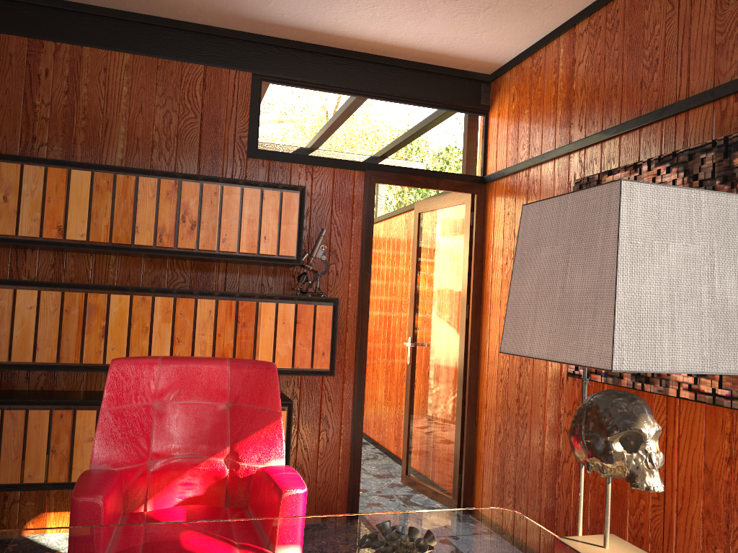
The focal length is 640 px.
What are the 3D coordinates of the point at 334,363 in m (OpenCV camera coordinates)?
(-0.17, 0.43, 3.16)

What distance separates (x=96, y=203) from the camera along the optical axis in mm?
2844

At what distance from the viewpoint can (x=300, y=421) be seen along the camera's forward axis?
3.40 m

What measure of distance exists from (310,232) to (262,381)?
1.39 m

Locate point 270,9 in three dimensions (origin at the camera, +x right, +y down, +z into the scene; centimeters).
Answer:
(-47, -129, 308)

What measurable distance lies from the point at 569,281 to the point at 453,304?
292 centimetres

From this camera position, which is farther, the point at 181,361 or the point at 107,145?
the point at 107,145

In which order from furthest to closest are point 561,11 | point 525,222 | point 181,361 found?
point 561,11, point 181,361, point 525,222

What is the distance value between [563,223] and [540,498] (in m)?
2.34

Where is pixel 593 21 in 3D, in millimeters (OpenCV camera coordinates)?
(1009, -1148, 2873)

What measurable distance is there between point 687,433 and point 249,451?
4.93ft

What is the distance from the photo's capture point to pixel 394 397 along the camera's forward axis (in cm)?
504

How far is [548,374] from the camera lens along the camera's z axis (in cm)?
304

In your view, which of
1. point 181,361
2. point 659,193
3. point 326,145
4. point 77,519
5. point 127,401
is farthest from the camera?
point 326,145

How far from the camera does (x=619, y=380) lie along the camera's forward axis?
8.06 ft

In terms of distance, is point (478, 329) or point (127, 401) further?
point (478, 329)

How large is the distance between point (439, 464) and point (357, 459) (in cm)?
69

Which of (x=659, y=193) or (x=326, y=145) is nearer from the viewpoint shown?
(x=659, y=193)

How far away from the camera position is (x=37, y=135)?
3071 millimetres

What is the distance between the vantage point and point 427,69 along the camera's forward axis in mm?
3661

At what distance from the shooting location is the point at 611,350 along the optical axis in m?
0.89

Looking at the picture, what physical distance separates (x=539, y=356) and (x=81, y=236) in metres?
2.37

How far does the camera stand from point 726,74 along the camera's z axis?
215cm
